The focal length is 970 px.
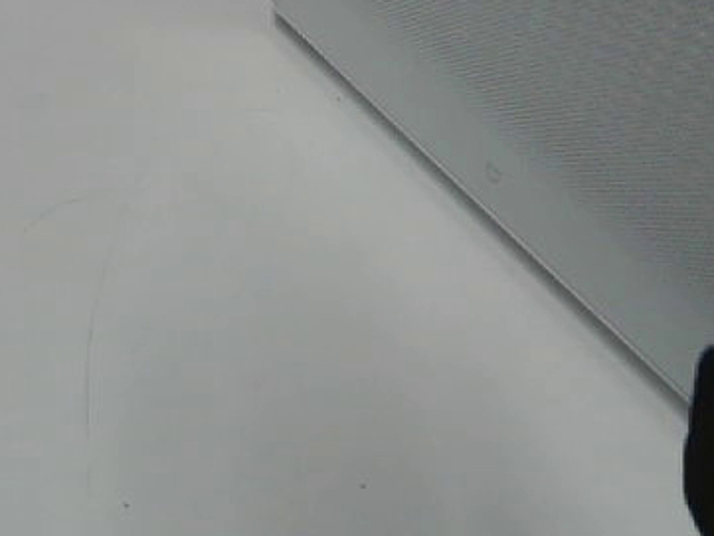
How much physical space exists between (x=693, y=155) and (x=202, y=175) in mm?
233

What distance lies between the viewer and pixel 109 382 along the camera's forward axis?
0.403m

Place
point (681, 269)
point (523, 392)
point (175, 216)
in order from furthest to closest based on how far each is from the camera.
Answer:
point (175, 216)
point (523, 392)
point (681, 269)

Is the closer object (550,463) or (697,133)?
(697,133)

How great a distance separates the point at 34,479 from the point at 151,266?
0.353 feet

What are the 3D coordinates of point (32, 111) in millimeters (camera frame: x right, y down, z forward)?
(-166, -80, 490)

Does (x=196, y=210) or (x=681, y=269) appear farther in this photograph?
(x=196, y=210)

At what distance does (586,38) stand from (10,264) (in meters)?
0.265

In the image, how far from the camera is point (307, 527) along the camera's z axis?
1.227 ft

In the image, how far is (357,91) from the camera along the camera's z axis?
0.514 meters

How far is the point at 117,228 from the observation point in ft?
1.475

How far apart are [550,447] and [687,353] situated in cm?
6.5

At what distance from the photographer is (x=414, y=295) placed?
43.9 centimetres

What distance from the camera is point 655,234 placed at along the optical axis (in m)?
0.370

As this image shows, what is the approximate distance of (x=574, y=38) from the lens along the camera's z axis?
1.162 ft

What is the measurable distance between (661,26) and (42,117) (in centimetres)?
30.9

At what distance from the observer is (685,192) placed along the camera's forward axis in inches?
13.66

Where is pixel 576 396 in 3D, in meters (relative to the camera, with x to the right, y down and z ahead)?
(0.091, 0.053, 0.416)

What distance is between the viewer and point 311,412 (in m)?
0.402

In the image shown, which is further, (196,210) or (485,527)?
(196,210)

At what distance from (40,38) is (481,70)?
0.846 feet

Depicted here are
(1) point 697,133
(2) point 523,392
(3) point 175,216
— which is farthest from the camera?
(3) point 175,216

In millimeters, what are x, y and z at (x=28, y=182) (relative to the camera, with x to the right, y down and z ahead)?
(-158, -41, 463)
